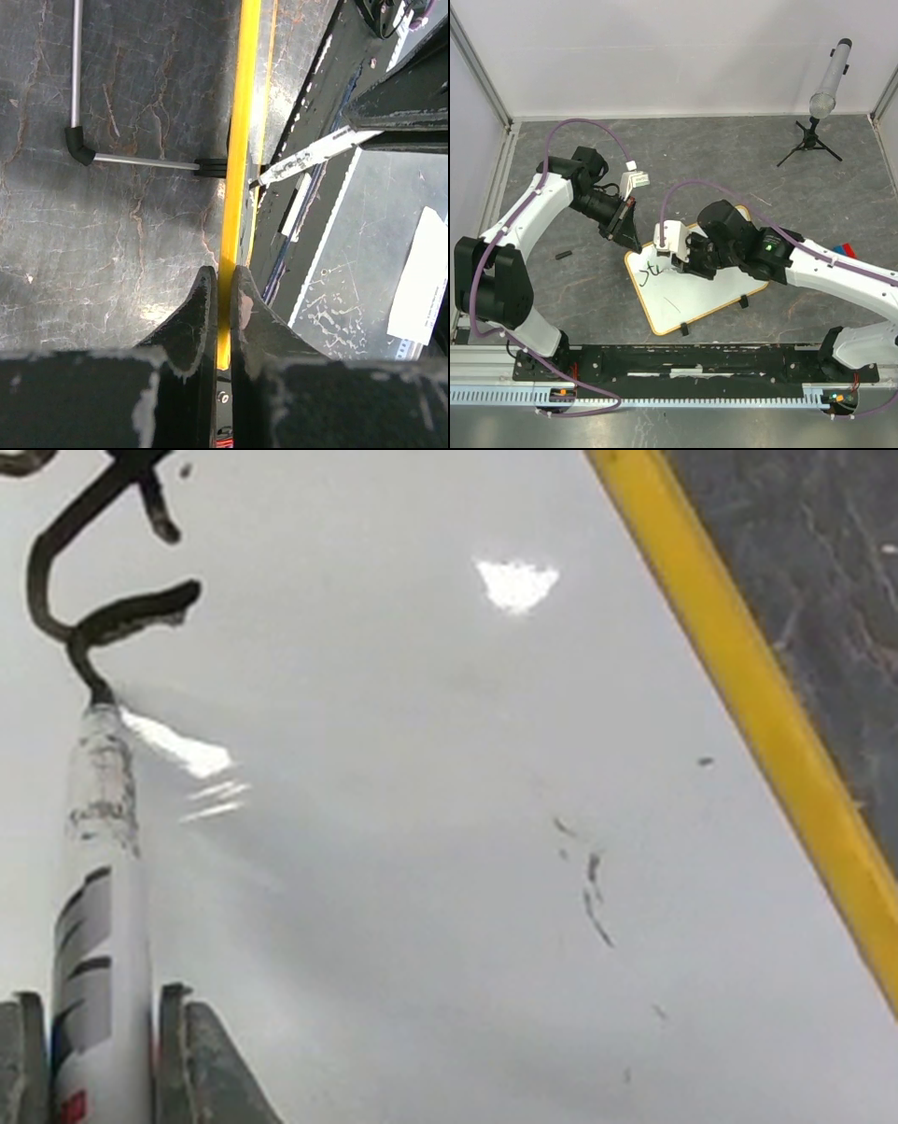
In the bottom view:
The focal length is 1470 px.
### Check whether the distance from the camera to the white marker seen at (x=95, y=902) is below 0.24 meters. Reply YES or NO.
YES

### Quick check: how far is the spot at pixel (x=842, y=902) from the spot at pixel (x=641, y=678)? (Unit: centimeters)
about 3.2 centimeters

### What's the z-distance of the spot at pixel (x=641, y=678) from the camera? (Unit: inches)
about 6.7 inches

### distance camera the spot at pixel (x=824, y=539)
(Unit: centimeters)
about 35.7 centimeters

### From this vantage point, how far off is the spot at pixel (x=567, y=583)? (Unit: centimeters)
about 16.8 centimeters

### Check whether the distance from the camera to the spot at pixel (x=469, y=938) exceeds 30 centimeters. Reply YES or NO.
NO

